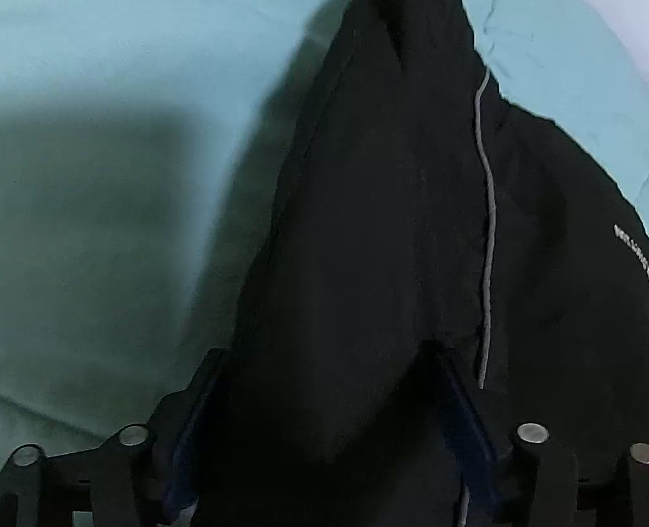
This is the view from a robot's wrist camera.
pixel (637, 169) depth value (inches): 16.3
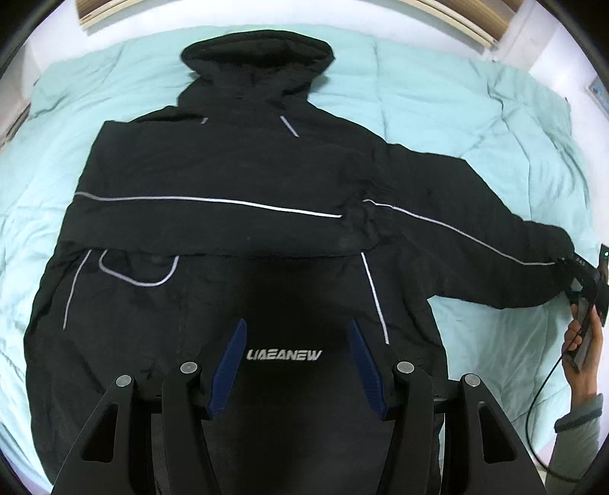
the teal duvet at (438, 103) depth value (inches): 14.8
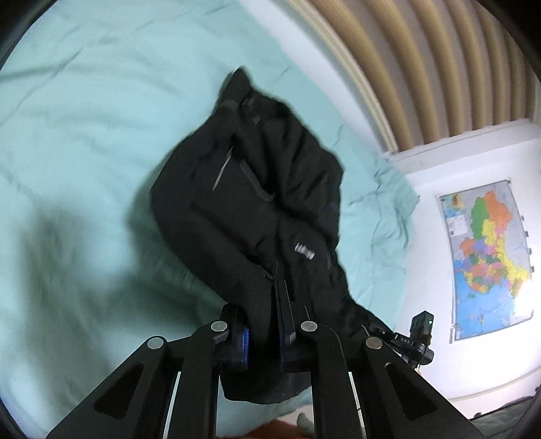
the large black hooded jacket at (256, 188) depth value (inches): 14.0
